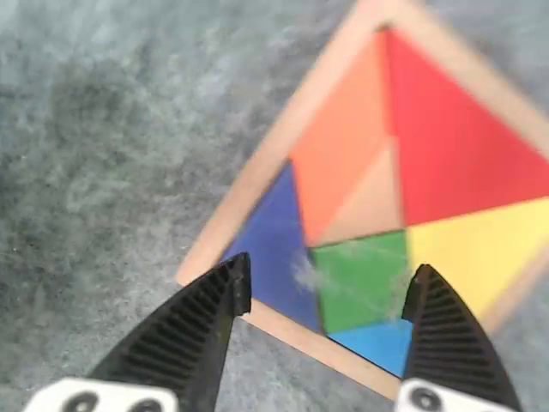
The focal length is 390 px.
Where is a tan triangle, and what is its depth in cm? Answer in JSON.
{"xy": [371, 210], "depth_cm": 14.6}
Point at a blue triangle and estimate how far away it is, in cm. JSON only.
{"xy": [380, 342], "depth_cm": 15.9}
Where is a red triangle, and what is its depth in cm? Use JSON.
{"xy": [464, 162], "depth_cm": 14.3}
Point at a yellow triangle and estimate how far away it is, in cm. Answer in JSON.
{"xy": [481, 249], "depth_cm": 15.1}
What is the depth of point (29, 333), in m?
0.15
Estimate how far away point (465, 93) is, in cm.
13.8
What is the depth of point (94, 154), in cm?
14.0
